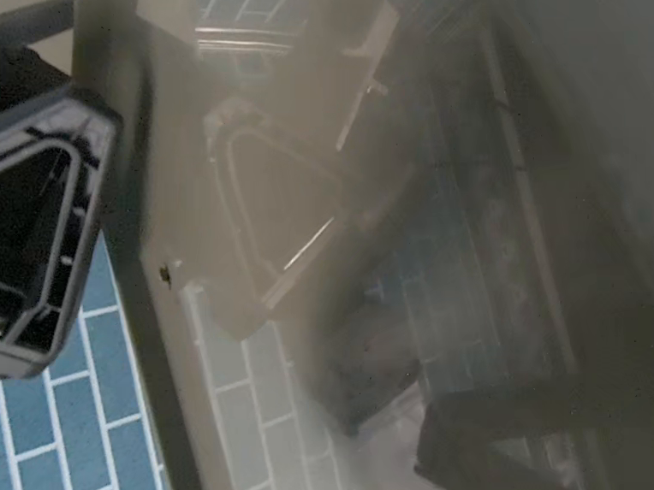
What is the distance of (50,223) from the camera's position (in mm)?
185

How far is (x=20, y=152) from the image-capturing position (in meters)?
0.172

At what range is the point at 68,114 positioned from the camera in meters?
0.172

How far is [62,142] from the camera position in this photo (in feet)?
0.573
